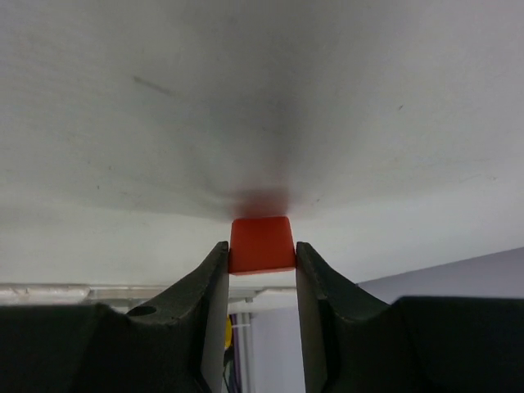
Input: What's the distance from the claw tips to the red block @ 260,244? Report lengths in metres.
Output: 0.015 m
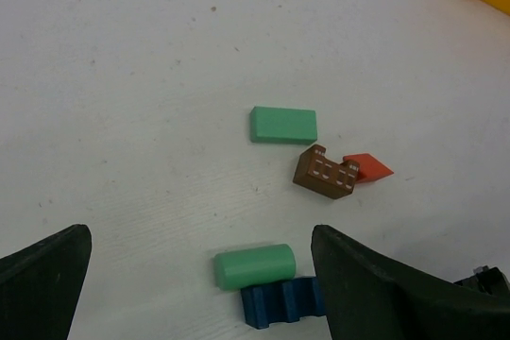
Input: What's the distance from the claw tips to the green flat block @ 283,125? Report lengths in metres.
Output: 0.209 m
